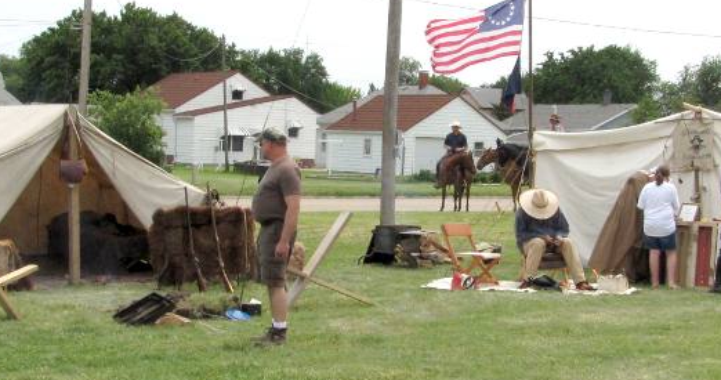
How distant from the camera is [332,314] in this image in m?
10.5

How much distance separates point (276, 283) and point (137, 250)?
17.5ft

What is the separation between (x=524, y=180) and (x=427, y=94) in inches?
1498

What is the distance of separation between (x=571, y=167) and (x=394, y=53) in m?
2.73

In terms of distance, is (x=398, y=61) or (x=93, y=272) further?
(x=398, y=61)

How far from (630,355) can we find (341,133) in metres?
48.7

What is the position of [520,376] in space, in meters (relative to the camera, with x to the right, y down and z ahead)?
(1.02, 1.19, 7.63)

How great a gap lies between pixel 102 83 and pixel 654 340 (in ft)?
185

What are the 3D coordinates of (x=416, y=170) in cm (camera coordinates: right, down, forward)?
(258, -89, 5485)

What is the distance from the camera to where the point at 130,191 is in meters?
13.1

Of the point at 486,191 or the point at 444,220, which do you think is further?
the point at 486,191

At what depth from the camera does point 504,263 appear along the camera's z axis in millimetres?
15434

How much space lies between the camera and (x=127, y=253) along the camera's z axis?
1339 centimetres

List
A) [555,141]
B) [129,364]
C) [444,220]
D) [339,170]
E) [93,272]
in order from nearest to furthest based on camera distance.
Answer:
1. [129,364]
2. [93,272]
3. [555,141]
4. [444,220]
5. [339,170]

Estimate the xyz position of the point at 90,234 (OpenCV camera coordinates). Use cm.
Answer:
(-306, 50, 1349)

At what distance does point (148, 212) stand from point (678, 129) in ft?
21.8

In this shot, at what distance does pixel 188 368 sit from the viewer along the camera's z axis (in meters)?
7.70

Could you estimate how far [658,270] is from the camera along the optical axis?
43.3 feet

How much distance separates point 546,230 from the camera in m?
13.4

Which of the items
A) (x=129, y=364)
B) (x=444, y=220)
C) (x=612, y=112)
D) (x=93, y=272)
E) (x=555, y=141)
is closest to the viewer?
(x=129, y=364)

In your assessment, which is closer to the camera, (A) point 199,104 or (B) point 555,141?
(B) point 555,141

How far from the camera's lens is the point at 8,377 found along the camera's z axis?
7.28 metres

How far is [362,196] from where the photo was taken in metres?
32.3
